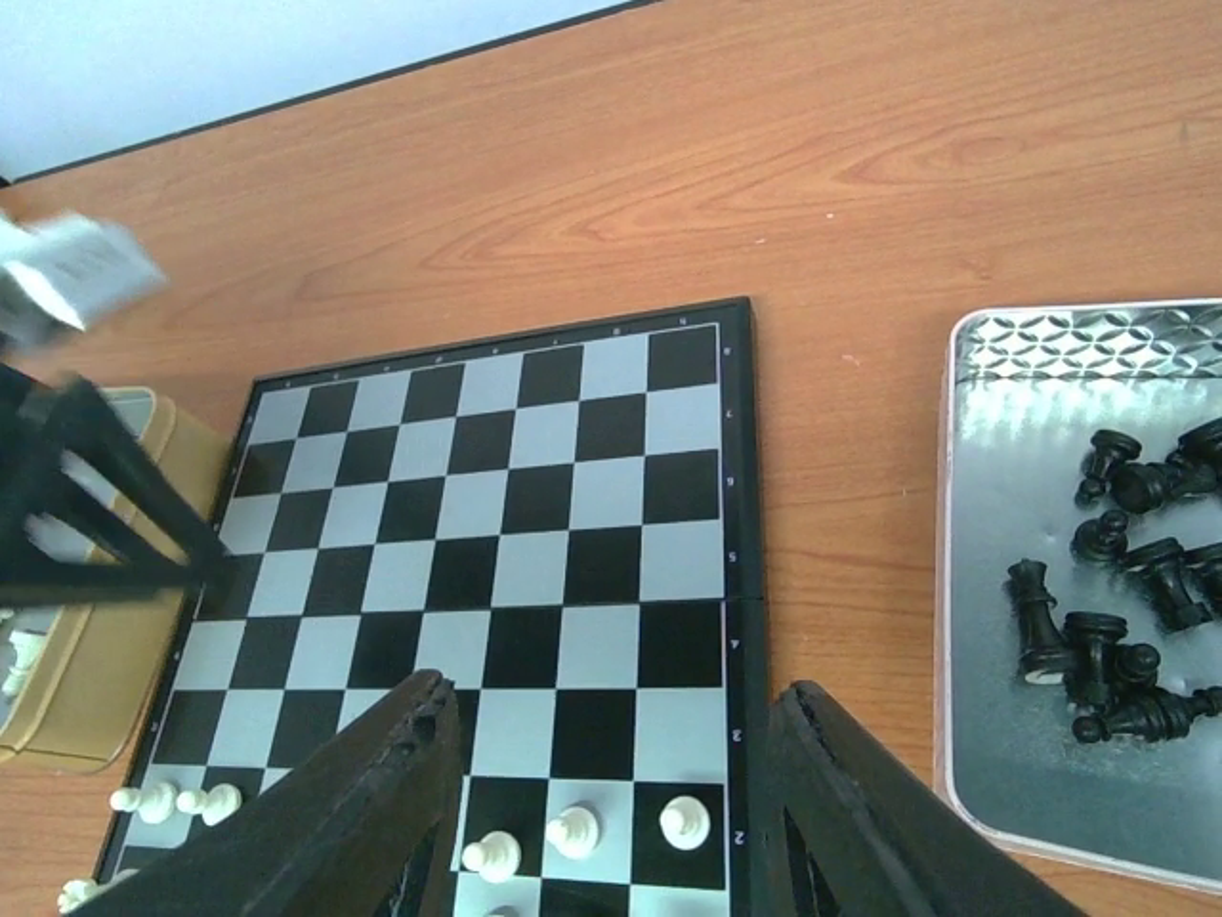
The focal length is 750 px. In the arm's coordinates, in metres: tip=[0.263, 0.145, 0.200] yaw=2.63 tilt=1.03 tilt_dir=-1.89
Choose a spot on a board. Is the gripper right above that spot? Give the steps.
Board: at (520, 514)
Spot straight below the gripper: (798, 814)
Gap right in the picture ≈ -0.102 m
Gap up in the picture ≈ 0.120 m
Picture right, in the arm's axes = (cos(yaw), sin(yaw)) = (cos(2.63), sin(2.63)) = (-0.872, 0.490)
Picture up, in the arm's axes = (-sin(yaw), cos(yaw)) = (-0.490, -0.872)
Move = gap right * picture right + gap up * picture up = -0.102 * (-0.872, 0.490) + 0.120 * (-0.490, -0.872) = (0.030, -0.155) m
Target = tip + move = (0.263, 0.145) + (0.030, -0.155) = (0.293, -0.010) m
Distance to move = sqrt(0.030^2 + (-0.155)^2) = 0.158 m
Lined up (within 0.02 m)? 0.158 >= 0.02, so no
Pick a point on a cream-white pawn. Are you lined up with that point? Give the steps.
Cream-white pawn: at (684, 820)
Spot straight below the gripper: (798, 814)
Gap right in the picture ≈ -0.033 m
Gap up in the picture ≈ -0.002 m
Picture right, in the arm's axes = (cos(yaw), sin(yaw)) = (cos(2.63), sin(2.63)) = (-0.872, 0.490)
Picture up, in the arm's axes = (-sin(yaw), cos(yaw)) = (-0.490, -0.872)
Move = gap right * picture right + gap up * picture up = -0.033 * (-0.872, 0.490) + (-0.002) * (-0.490, -0.872) = (0.030, -0.014) m
Target = tip + move = (0.263, 0.145) + (0.030, -0.014) = (0.293, 0.131) m
Distance to move = sqrt(0.030^2 + (-0.014)^2) = 0.033 m
Lined up (within 0.02 m)? 0.033 >= 0.02, so no
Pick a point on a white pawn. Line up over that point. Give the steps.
White pawn: at (569, 831)
Spot straight below the gripper: (798, 814)
Gap right in the picture ≈ -0.070 m
Gap up in the picture ≈ -0.006 m
Picture right, in the arm's axes = (cos(yaw), sin(yaw)) = (cos(2.63), sin(2.63)) = (-0.872, 0.490)
Picture up, in the arm's axes = (-sin(yaw), cos(yaw)) = (-0.490, -0.872)
Move = gap right * picture right + gap up * picture up = -0.070 * (-0.872, 0.490) + (-0.006) * (-0.490, -0.872) = (0.064, -0.029) m
Target = tip + move = (0.263, 0.145) + (0.064, -0.029) = (0.327, 0.116) m
Distance to move = sqrt(0.064^2 + (-0.029)^2) = 0.070 m
Lined up already (within 0.02 m)? 0.070 >= 0.02, so no
